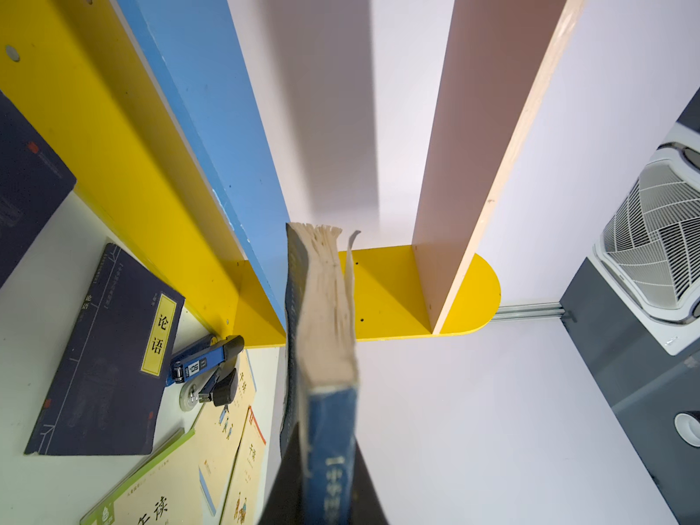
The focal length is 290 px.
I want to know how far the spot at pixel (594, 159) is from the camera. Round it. Roughly 68 centimetres.
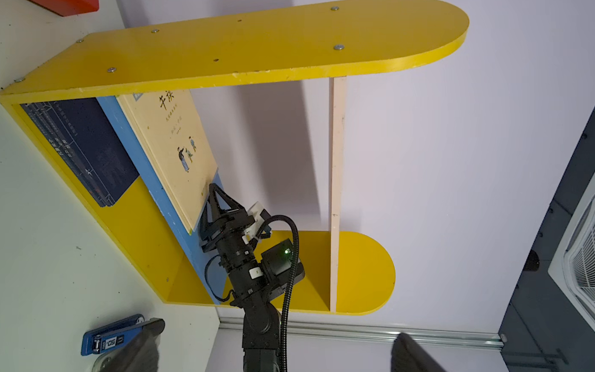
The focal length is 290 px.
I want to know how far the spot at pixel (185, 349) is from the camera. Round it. Roughly 80 centimetres.
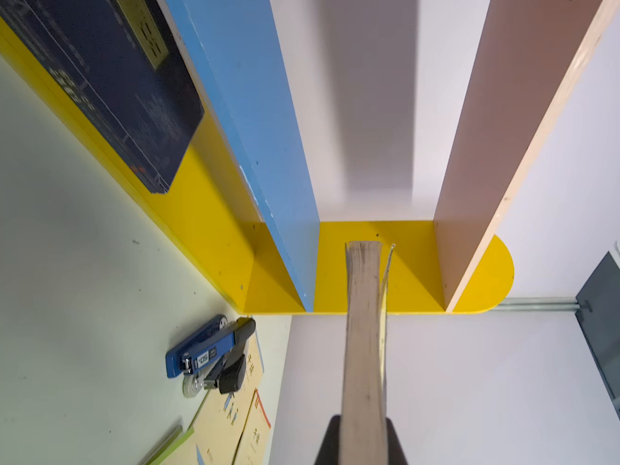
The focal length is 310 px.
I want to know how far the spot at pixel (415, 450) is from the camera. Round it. Roughly 76 centimetres.
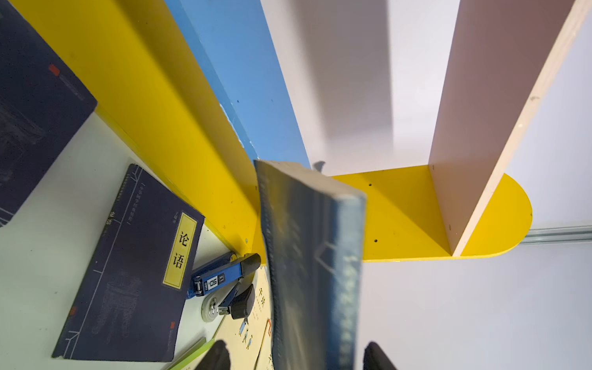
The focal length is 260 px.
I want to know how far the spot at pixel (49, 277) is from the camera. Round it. Roughly 22 centimetres.
